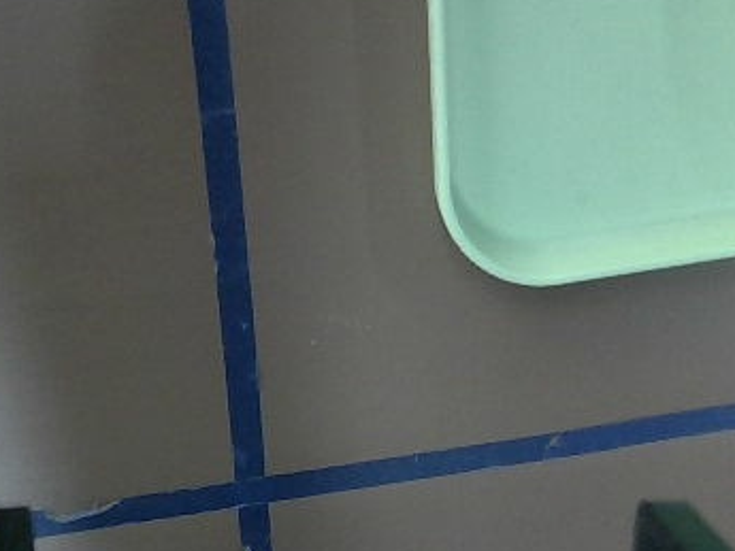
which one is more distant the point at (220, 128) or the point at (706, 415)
point at (706, 415)

